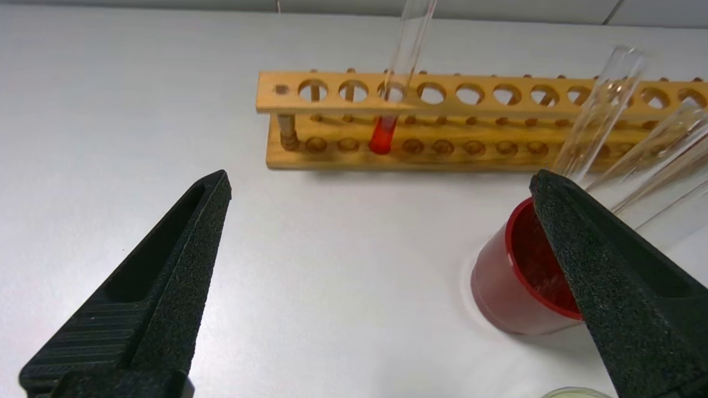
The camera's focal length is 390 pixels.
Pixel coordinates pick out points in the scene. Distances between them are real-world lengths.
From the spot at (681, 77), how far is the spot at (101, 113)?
Close to 63.1 cm.

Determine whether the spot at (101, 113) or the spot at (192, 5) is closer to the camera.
The nearer one is the spot at (101, 113).

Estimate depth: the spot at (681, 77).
About 44.1 cm from the camera.

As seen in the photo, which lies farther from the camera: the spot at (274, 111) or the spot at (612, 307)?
Looks like the spot at (274, 111).

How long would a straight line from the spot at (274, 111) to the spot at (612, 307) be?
The distance is about 24.7 cm.

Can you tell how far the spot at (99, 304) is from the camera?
It's roughly 7.4 cm from the lens.

